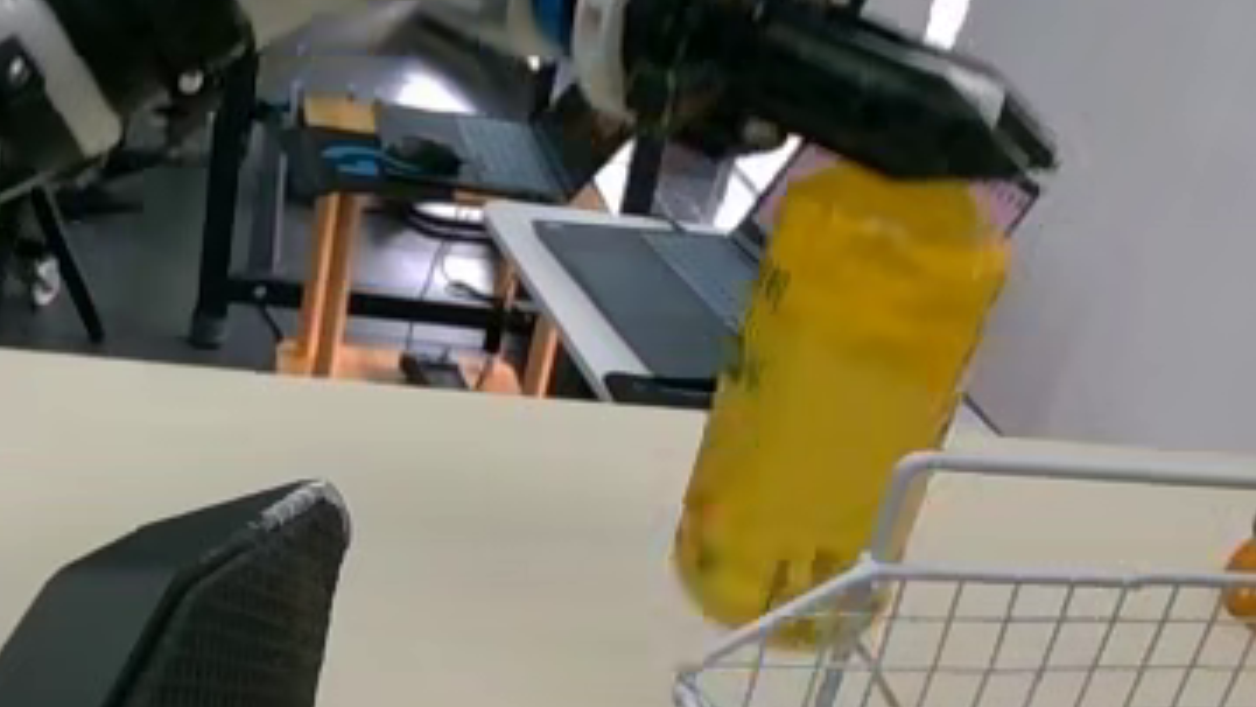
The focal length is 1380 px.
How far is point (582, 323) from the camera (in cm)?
111.5
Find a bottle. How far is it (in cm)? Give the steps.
Location: (886, 271)
Edge pixels: (729, 362), (940, 437)
Span in the image = √((940 - 729)² + (437 - 362)²) = 224 px
True span ≈ 5.9 cm
Depth = focal length · true span / span in the image = 1380 · 5.9 / 224 = 36.3 cm
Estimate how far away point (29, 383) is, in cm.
62.5
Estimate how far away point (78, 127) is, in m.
0.334
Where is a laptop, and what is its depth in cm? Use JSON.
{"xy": [669, 285], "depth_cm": 122.0}
